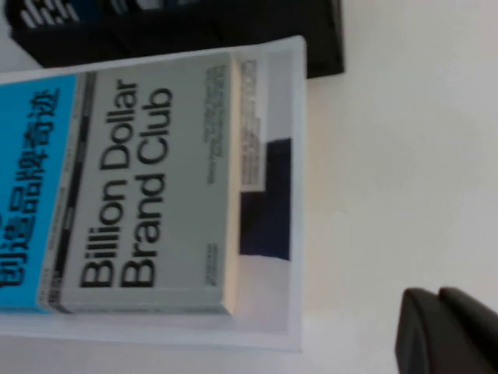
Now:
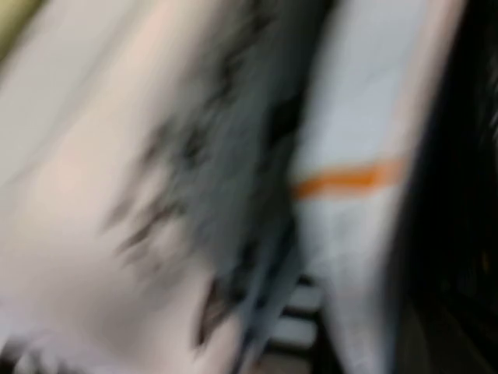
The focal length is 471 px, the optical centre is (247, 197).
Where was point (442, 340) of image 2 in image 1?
on the gripper
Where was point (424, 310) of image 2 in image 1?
on the gripper
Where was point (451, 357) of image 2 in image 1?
on the gripper
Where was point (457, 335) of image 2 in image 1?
on the gripper
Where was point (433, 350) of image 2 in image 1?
on the gripper
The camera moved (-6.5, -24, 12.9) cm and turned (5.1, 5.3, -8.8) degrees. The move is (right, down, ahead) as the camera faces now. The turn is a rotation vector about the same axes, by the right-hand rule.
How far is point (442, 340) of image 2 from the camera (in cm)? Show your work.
Same point in image 1: it moves with the camera, so can't triangulate
Depth ≈ 8.9 cm
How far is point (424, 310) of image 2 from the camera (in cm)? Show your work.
Same point in image 1: it moves with the camera, so can't triangulate
Depth ≈ 10.2 cm
